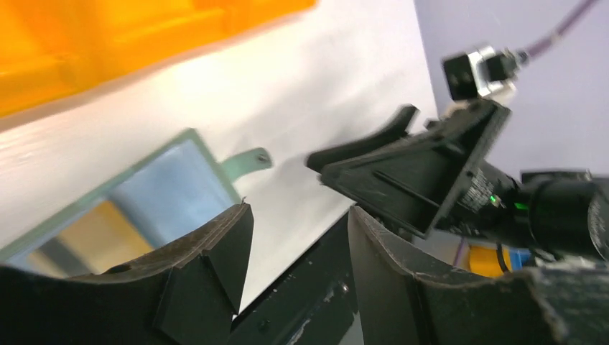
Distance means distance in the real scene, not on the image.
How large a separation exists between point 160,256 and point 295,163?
27.5 cm

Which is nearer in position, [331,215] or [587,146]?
[331,215]

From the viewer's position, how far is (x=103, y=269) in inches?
8.46

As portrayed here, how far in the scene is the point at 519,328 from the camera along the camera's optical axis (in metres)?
0.032

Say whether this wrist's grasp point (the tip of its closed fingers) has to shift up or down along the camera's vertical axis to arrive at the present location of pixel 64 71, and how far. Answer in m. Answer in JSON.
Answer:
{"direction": "up", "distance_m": 0.074}

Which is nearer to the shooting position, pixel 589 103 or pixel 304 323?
pixel 304 323

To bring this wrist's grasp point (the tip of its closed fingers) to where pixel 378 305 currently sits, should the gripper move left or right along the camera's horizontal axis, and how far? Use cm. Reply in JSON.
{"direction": "right", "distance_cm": 2.3}

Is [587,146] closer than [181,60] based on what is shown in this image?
No

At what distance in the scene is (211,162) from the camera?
10.93 inches

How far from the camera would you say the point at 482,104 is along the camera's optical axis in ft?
0.662

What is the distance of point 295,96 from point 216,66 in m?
0.102

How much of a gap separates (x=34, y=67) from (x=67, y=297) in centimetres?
17.3

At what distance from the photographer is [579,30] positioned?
496 millimetres

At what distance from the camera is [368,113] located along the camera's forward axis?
46.7 cm

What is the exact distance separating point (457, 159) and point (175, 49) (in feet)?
0.699

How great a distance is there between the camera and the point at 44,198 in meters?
0.193

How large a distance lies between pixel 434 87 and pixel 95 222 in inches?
26.02

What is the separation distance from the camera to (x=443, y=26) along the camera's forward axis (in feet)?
2.006

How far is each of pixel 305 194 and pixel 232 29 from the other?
0.623 feet

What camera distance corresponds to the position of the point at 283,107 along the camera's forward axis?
344 millimetres

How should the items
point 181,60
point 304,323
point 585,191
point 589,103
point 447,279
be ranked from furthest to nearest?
point 589,103
point 304,323
point 181,60
point 585,191
point 447,279

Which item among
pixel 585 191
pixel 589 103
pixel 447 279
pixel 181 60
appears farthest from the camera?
pixel 589 103

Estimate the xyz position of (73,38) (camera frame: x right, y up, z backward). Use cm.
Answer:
(-12.4, 7.2, -16.2)

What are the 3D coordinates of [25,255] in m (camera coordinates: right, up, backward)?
(-0.171, -0.048, -0.186)

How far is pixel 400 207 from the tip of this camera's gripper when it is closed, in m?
0.094

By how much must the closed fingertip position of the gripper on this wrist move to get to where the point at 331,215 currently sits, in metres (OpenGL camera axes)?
(0.034, -0.033, -0.250)

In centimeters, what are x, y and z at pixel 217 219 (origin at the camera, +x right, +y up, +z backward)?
(-3.5, -1.7, -11.9)
